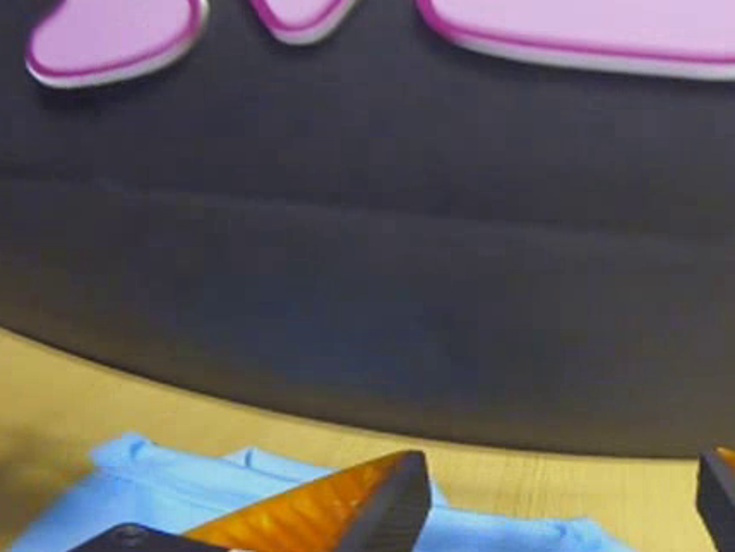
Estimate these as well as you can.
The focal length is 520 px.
Tell me the distance from the viewpoint to the spot at pixel (639, 381). A rough figure will do. Reply in plain English. Answer: Around 26 centimeters.
How much distance separates the camera from the spot at pixel (249, 523)? A rough figure will do. Reply in plain English. Answer: Roughly 11 centimeters from the viewpoint.
Along the viewing direction, how far away is the spot at pixel (441, 52)? A rough figure will do. Reply in plain English. Answer: 18 centimeters or so.
